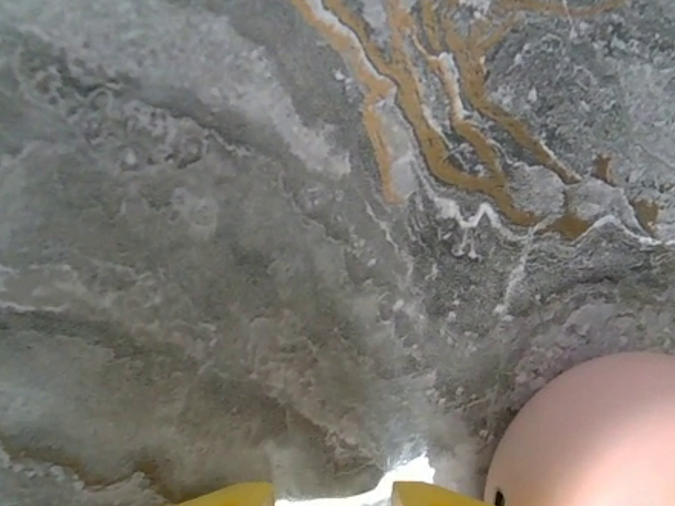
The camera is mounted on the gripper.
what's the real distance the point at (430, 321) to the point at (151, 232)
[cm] 5cm
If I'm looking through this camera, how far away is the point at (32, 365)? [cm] 8cm
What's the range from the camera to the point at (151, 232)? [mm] 81mm
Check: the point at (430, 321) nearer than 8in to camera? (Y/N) Y
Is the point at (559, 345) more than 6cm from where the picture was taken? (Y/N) Y
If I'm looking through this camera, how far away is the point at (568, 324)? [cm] 11cm
